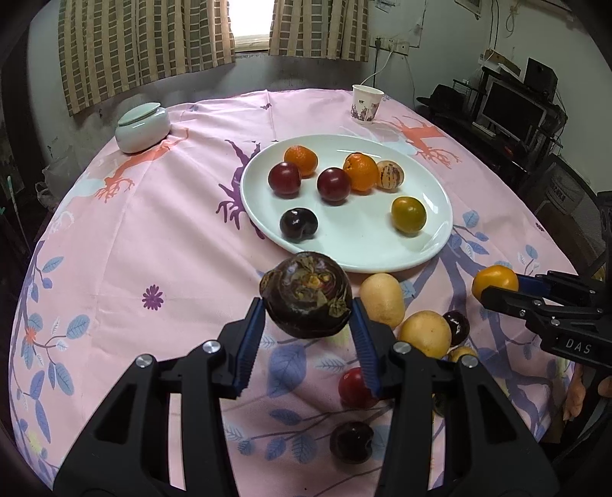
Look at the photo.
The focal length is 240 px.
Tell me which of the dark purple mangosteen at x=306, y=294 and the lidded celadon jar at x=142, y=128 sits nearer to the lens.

The dark purple mangosteen.

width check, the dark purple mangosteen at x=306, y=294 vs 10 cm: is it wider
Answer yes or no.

No.

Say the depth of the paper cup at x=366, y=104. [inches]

17.0 in.

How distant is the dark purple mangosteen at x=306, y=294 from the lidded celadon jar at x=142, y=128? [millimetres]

495 mm.

